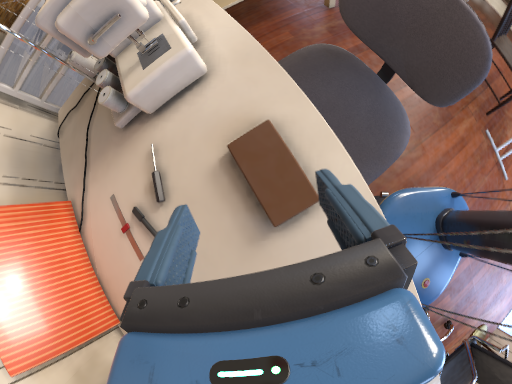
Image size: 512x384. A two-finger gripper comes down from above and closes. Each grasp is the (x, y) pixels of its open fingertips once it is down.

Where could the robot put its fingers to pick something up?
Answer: [[150, 176], [165, 170]]

